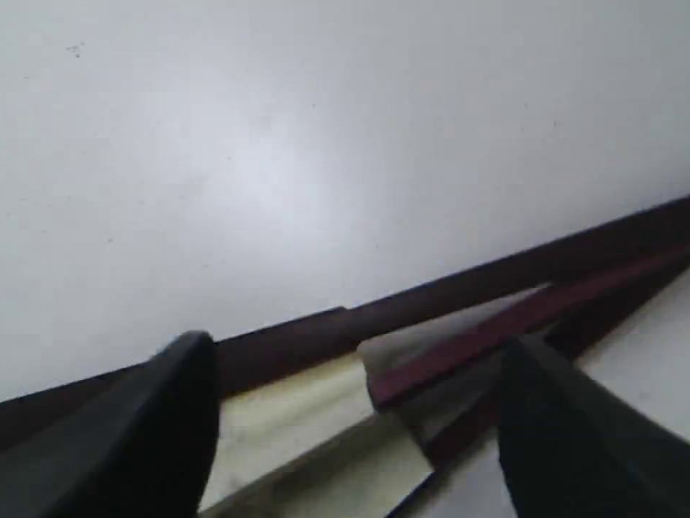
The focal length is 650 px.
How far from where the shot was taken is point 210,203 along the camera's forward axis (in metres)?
0.240

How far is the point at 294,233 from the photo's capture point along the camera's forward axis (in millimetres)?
230

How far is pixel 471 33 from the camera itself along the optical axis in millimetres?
223

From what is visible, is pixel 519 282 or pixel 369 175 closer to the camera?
pixel 519 282

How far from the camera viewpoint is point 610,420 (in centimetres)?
8.5

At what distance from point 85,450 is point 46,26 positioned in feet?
0.805

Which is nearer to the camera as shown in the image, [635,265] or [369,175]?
[635,265]

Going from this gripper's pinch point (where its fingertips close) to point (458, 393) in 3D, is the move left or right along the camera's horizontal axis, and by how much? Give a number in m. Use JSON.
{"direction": "right", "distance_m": 0.033}

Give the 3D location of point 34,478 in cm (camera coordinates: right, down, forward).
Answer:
(-3.2, 2.3, 7.0)

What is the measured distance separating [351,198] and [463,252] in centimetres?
4.3

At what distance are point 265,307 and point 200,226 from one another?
39 mm

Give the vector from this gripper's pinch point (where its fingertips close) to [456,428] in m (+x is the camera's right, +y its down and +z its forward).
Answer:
(0.032, 0.029, 0.082)

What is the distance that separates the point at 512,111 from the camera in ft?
0.708

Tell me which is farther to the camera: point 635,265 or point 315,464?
point 315,464

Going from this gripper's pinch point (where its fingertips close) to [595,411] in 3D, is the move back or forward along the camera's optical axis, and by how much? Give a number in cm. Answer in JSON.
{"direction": "back", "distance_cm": 3.5}

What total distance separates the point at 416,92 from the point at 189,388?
153 millimetres

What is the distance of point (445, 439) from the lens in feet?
0.671

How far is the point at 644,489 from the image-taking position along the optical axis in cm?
6.8

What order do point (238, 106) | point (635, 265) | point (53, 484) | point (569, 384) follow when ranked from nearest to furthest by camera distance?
1. point (53, 484)
2. point (569, 384)
3. point (635, 265)
4. point (238, 106)

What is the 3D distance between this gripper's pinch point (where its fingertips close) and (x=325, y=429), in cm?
7.9

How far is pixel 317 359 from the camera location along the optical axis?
0.204 meters

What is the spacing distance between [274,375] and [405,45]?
0.122 meters

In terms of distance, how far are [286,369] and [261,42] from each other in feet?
0.402

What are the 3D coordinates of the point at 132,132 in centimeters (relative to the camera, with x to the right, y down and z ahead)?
(-8.2, -4.9, 25.3)

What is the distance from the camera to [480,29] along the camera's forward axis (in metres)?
0.222

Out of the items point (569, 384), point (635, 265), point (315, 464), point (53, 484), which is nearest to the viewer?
point (53, 484)

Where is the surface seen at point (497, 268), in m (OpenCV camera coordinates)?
(0.045, 0.003, 0.194)
